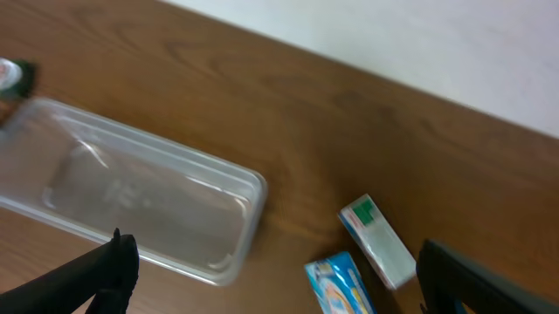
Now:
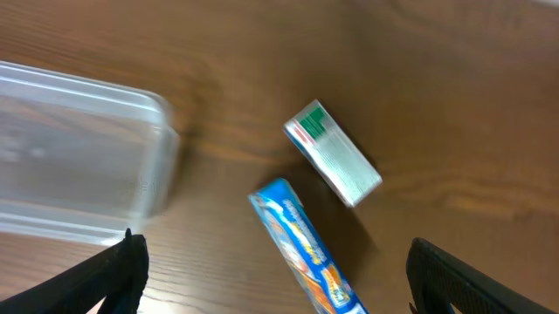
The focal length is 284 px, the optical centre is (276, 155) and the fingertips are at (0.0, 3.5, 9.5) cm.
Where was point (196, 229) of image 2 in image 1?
[258, 289]
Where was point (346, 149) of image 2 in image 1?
[390, 238]
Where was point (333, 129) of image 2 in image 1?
[379, 219]
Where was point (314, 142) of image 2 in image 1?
[364, 228]
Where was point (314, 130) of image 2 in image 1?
[364, 218]
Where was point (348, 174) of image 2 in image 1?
[391, 260]
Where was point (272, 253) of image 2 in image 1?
out of view
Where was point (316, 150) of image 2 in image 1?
[365, 235]
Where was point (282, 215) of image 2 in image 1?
[344, 281]
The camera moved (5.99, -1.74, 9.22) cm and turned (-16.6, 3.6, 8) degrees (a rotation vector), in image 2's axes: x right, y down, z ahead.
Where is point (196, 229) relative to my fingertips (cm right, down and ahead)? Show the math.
In image 1: (258, 289)
Lens distortion: small
With the camera's turn undone = (258, 289) rotated by (16.6, -3.6, -8) degrees = (254, 201)
Disparity in x = 254 - 196 = 58 px
Pixels from centre = 254 - 276 = -22 px
Depth = (focal length × move right - pixels from centre × move ahead) / disparity = (284 × 5.99 - (-22) × 9.22) / 58 = (1701.16 - (-202.84)) / 58 = 1904 / 58 = 32.8 cm
Right of the camera ≈ -9.4 cm
Down from the camera ≈ 8.6 cm
From the fingertips = (right, down, depth) - fingertips = (-9.4, 8.6, 32.8) - (0.0, 3.5, 9.5) = (-9.4, 5.1, 23.3) cm
If I closed now, would that point be between the fingertips? no
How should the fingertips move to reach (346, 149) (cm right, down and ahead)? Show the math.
In image 1: (390, 238)
Lens distortion: small
With the camera's turn undone = (390, 238) rotated by (16.6, -3.6, -8) degrees = (371, 138)
Disparity in x = 371 - 346 = 25 px
Pixels from centre = 371 - 276 = 95 px
Depth = (focal length × move right - pixels from centre × move ahead) / disparity = (284 × 5.99 - 95 × 9.22) / 25 = (1701.16 - 875.9) / 25 = 825.26 / 25 = 33.0 cm
Right of the camera = (x - centre x) × depth / focal length = (346 - 276) × 33.0 / 284 = 8.1 cm
Down from the camera = (y - centre y) × depth / focal length = (149 - 155) × 33.0 / 284 = -0.7 cm
From the fingertips = (right, down, depth) - fingertips = (8.1, -0.7, 33.0) - (0.0, 3.5, 9.5) = (8.1, -4.2, 23.5) cm
If I closed now, would that point be between the fingertips? no
